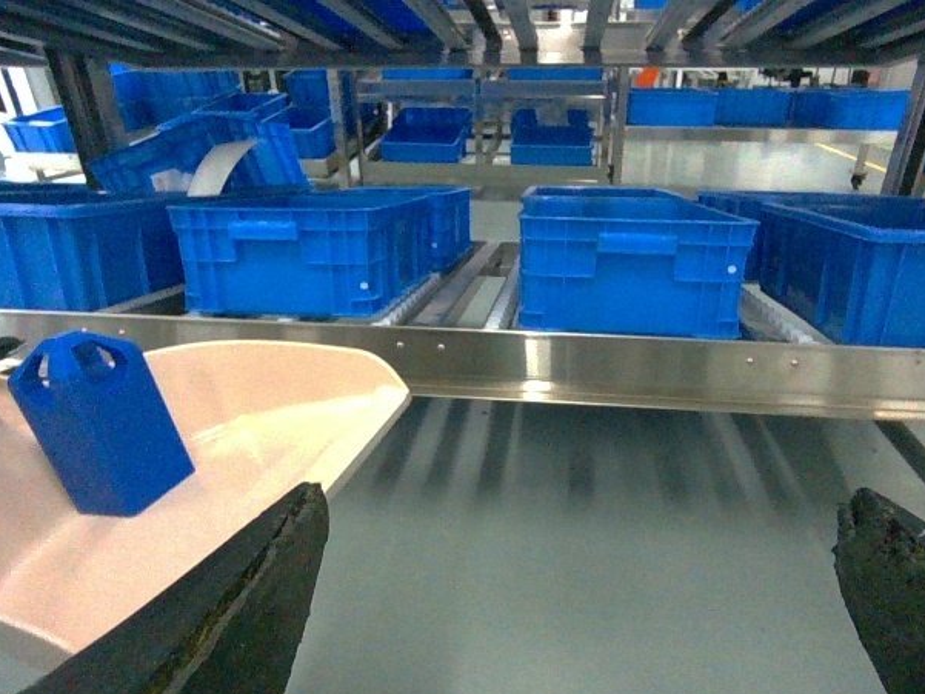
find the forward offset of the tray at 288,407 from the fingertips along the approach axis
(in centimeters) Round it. 26 cm
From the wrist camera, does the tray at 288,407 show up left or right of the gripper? Left
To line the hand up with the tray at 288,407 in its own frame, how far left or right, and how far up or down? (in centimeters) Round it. Left: 15 cm and down: 15 cm
